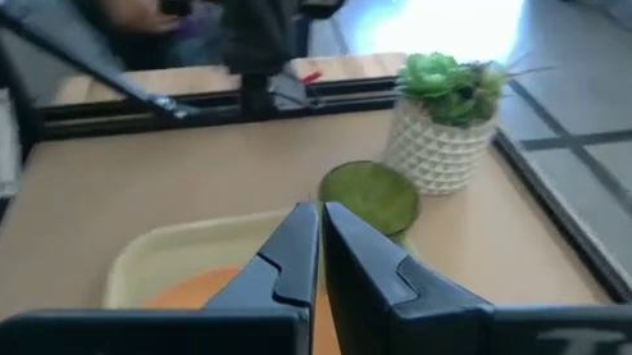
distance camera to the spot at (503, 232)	0.57 metres
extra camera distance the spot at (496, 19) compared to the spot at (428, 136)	2.61 metres
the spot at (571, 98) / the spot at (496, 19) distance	1.00 metres
